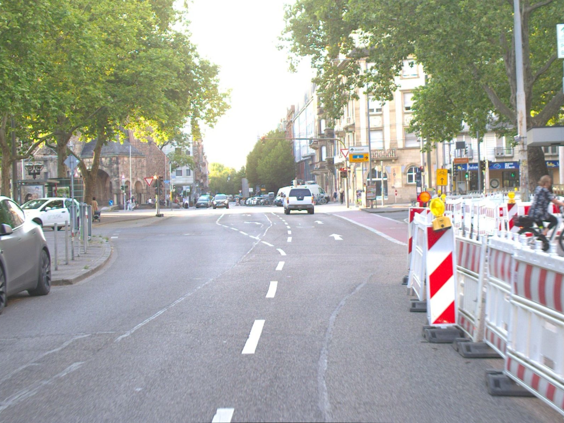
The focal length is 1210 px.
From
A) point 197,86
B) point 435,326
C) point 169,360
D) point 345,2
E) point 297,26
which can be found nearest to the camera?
point 169,360

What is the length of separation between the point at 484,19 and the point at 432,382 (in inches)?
1367

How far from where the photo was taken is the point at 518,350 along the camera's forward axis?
359 inches

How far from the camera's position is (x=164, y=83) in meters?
78.3

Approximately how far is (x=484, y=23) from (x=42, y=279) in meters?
27.9

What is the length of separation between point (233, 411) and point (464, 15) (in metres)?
34.8

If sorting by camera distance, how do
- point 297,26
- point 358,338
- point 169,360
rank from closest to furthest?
point 169,360
point 358,338
point 297,26

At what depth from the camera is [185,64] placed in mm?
69816

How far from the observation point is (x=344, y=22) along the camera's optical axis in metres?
47.7

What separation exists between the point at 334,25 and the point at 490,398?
39.2 m

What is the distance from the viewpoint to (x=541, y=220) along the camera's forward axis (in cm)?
2638

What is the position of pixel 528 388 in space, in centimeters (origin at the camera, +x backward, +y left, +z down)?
(-871, -178, 127)

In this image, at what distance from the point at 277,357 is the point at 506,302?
224 centimetres

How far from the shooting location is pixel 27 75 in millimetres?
56993

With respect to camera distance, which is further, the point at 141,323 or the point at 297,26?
the point at 297,26

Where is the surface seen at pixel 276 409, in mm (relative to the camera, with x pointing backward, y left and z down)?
(-8688, 41, 1412)

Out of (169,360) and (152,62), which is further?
(152,62)

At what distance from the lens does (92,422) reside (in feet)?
26.8

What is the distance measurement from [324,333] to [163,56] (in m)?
56.4

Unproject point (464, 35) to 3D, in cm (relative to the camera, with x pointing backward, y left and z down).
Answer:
(-4129, -623, -600)

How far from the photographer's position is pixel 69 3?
6182 cm

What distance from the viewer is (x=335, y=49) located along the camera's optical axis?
176ft

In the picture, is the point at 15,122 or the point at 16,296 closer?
the point at 16,296
